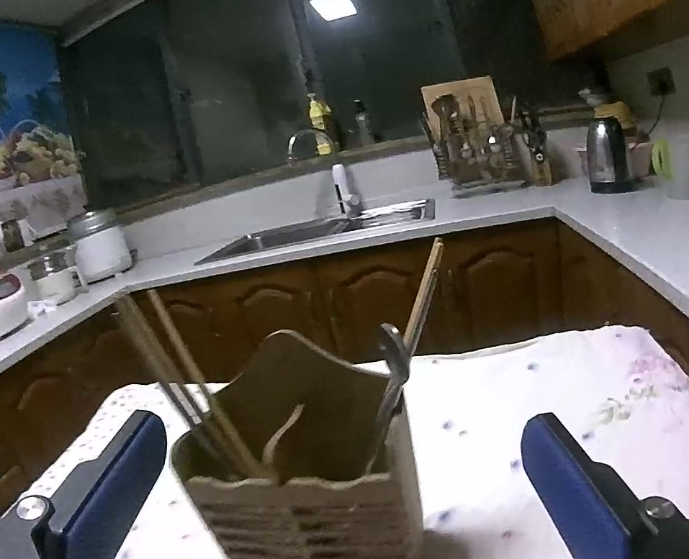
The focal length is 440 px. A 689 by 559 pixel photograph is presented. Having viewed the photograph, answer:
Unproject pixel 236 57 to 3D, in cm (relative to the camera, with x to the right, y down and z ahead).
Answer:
(-51.3, -106.4, 189.1)

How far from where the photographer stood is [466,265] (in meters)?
1.250

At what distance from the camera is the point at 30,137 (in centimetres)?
175.3

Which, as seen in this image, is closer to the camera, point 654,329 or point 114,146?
point 654,329

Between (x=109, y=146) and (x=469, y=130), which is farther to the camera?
(x=109, y=146)

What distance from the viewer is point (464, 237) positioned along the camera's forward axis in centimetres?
122.9

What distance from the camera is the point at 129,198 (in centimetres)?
217.4

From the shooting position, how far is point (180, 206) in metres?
1.979

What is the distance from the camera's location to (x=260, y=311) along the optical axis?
4.622ft

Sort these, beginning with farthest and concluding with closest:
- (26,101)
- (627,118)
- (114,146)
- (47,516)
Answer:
(114,146) → (26,101) → (627,118) → (47,516)

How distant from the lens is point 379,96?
5.946 feet

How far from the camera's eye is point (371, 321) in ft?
4.429

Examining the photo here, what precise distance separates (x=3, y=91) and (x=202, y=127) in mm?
1097

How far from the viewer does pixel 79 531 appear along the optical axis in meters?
0.063

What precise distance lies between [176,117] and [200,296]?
1.105 m

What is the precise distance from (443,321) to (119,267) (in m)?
1.357

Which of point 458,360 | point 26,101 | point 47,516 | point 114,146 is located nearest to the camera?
point 47,516

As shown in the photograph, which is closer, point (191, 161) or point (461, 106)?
point (461, 106)

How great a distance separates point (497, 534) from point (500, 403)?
183 mm

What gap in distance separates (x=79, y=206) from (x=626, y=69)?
2721mm

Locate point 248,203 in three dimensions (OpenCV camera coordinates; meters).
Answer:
(-0.424, -0.333, 1.909)

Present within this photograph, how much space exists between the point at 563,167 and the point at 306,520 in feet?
5.664

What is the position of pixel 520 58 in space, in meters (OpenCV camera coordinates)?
(0.763, -0.958, 1.646)
